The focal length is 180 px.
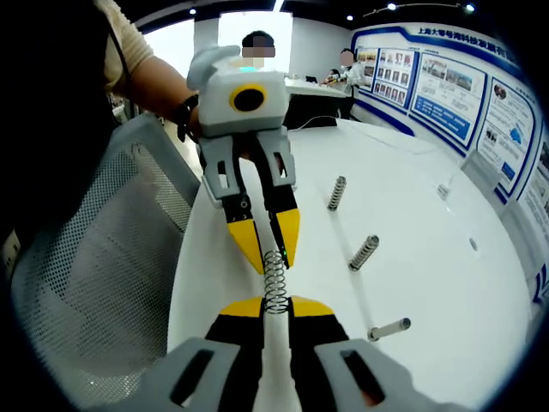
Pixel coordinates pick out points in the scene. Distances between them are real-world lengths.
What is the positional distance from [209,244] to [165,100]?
0.220 meters

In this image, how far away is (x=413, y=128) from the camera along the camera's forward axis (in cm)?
190.5

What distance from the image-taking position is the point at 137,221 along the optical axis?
183mm

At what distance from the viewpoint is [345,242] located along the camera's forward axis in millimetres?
232

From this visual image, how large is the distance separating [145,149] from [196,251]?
0.174 meters

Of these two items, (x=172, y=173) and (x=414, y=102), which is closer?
(x=172, y=173)

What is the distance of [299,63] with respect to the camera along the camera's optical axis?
3.174 meters

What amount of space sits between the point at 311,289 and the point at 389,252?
0.132m

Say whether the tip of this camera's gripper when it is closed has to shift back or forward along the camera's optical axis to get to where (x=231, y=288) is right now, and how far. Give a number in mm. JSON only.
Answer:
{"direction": "forward", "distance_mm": 54}

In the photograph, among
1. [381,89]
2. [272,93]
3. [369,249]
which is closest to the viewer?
[272,93]

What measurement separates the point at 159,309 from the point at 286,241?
0.614ft

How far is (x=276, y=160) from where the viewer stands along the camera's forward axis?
0.159 metres

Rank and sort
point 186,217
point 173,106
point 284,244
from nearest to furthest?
point 284,244, point 173,106, point 186,217

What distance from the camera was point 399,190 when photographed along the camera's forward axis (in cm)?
33.3

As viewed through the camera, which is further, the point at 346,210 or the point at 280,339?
the point at 346,210

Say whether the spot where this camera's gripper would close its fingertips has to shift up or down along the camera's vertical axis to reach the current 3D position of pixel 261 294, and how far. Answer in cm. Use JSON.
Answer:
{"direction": "down", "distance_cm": 2.5}

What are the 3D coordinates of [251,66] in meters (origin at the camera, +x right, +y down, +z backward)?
(-0.019, -0.106, -0.099)

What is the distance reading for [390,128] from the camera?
2435 millimetres

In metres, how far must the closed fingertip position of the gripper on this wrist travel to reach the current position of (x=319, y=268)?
0.091

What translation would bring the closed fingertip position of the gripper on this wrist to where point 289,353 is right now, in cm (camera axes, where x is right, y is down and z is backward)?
(0.7, 7.2, -0.8)

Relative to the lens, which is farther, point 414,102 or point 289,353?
point 414,102

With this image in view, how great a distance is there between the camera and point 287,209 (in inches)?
5.82

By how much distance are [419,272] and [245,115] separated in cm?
29.6

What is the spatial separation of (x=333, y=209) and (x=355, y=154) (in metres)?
0.251

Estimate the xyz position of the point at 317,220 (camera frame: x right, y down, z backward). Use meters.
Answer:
(0.059, 0.011, -0.258)

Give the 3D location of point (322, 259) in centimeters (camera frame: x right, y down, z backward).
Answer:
(5.6, 5.8, -21.2)

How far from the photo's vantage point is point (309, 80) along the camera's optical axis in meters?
2.599
